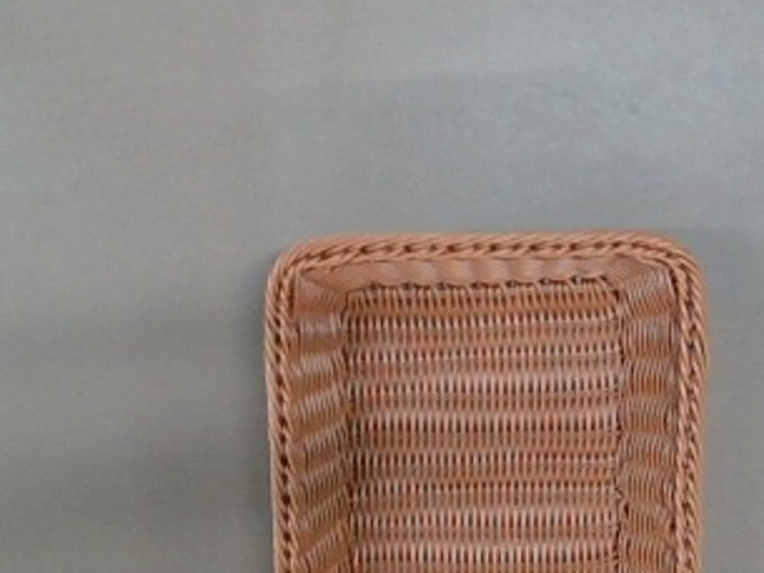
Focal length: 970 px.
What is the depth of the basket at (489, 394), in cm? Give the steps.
Physical span: about 23.9 cm
Edge pixels: (276, 522), (696, 517)
Span in the image = sqrt((696 - 276)^2 + (522 - 517)^2) = 420 px
Distance from the camera = focal length * physical span / span in the image = 970 * 23.9 / 420 = 55.2 cm
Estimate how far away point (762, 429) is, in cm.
60.4
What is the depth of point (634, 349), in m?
0.58
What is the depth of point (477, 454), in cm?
60.3
